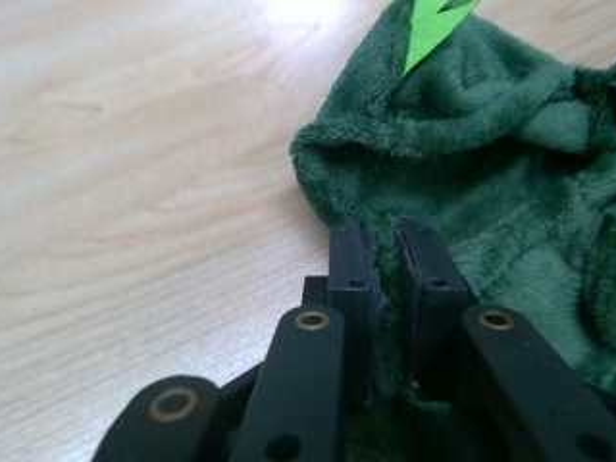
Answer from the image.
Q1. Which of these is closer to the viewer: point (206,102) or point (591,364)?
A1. point (591,364)

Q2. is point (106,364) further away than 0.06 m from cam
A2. Yes.

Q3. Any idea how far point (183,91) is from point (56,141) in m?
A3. 0.049

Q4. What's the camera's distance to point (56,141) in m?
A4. 0.157

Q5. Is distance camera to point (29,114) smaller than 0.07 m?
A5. No.

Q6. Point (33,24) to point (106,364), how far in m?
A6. 0.148

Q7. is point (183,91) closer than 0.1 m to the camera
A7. No.

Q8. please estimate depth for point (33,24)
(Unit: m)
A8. 0.181

